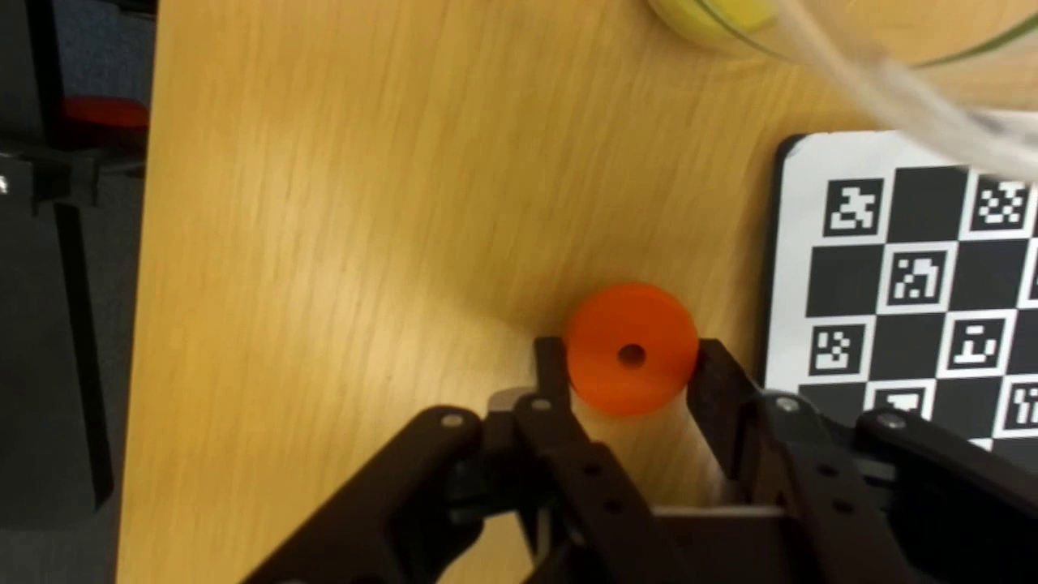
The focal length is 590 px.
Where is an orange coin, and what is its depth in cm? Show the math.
Location: (632, 316)
Edges: (566, 359), (698, 340)
Size in the image = sqrt((698 - 566)^2 + (359 - 340)^2) = 133 px
Real size: about 3.5 cm
Depth = focal length * real size / size in the image = 590 * 3.5 / 133 = 15.5 cm
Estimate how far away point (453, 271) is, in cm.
16.7
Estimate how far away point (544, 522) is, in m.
0.104
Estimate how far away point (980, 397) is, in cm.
17.3
